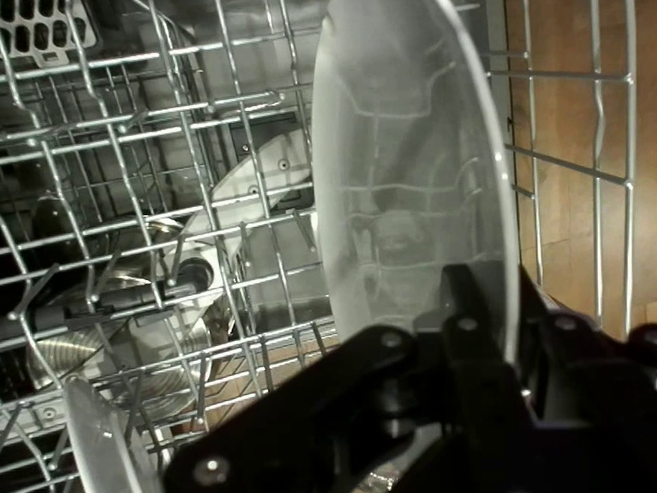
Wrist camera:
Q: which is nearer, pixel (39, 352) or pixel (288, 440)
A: Looks like pixel (288, 440).
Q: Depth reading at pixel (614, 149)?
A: Looks like 1.078 m.
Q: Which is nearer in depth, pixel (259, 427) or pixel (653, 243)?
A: Pretty sure it's pixel (259, 427).
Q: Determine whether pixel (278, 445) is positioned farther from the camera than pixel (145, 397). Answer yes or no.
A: No.
